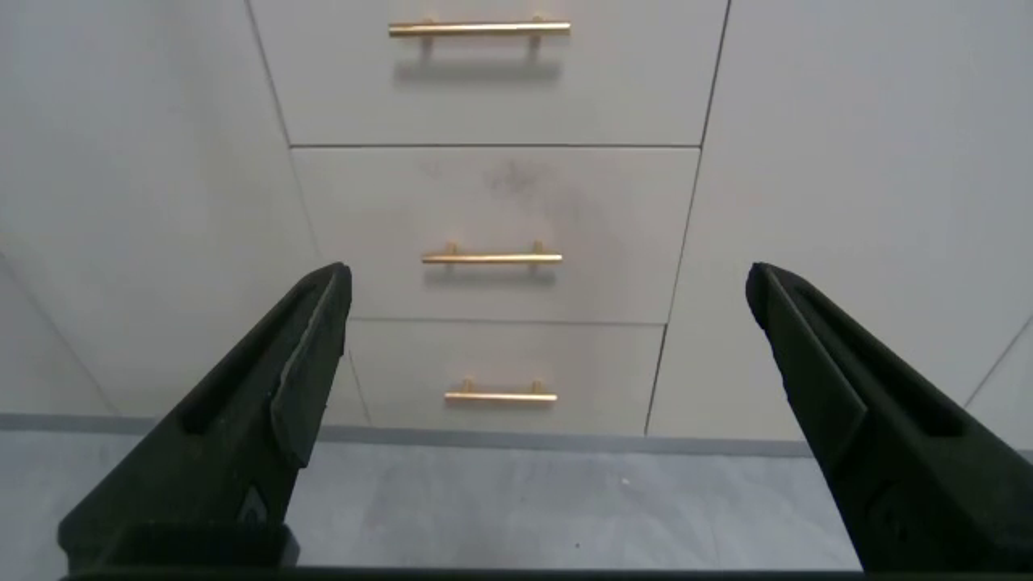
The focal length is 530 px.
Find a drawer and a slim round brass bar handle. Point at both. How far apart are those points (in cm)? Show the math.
Drawer: pixel (604, 86), depth ~ 46.9 cm
Slim round brass bar handle: pixel (481, 396), depth ~ 73.8 cm
Gap in the image plane ~ 35.3 cm
Depth gap = 73.8 - 46.9 = 26.9 cm
Straight-line distance = sqrt(gap in the image plane**2 + depth gap**2) = sqrt(35.3**2 + 26.9**2) = 44.4 cm
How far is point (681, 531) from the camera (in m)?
0.698
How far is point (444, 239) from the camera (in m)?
0.582
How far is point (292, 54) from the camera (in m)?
0.465
